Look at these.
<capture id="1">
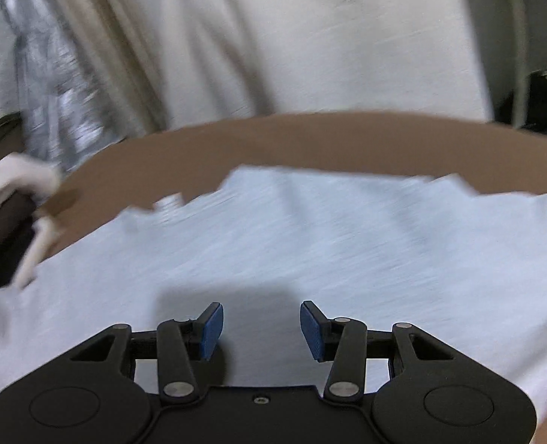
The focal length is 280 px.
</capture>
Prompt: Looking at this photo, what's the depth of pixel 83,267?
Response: around 28.1 centimeters

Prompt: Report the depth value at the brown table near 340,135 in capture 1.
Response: around 35.1 centimeters

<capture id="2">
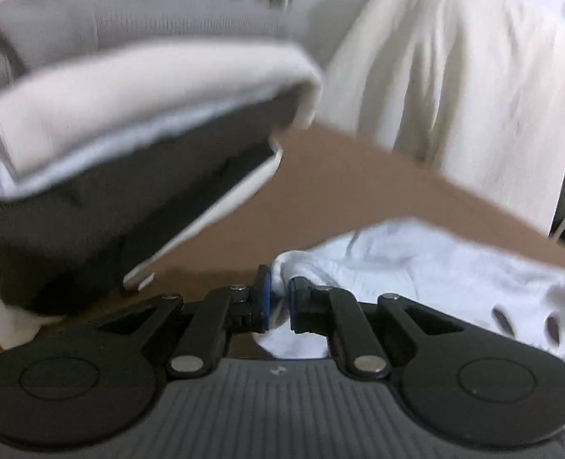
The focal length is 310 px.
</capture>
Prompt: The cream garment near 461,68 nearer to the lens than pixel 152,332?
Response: no

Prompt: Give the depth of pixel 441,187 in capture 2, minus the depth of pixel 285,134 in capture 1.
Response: 16.1 centimeters

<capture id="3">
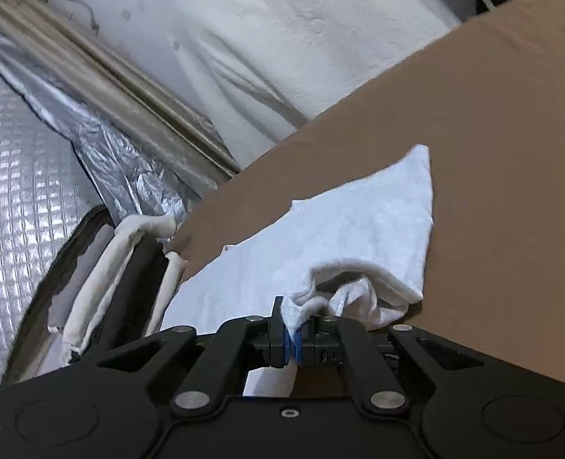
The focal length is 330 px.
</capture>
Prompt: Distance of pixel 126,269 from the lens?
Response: around 66.9 centimeters

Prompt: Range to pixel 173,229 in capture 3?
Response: around 76.6 centimeters

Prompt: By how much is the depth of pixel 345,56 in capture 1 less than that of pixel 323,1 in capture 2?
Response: 41.7 centimeters

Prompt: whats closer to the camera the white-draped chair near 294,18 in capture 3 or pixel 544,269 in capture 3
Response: pixel 544,269 in capture 3

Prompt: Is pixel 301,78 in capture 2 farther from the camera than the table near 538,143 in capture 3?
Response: yes

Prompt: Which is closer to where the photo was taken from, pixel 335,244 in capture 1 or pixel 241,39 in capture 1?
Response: pixel 335,244 in capture 1

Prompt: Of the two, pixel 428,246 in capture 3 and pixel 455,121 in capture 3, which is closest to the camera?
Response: pixel 428,246 in capture 3

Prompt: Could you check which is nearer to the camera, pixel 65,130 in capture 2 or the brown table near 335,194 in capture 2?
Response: pixel 65,130 in capture 2

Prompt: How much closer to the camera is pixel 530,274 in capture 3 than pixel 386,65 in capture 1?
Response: 29.8 centimeters

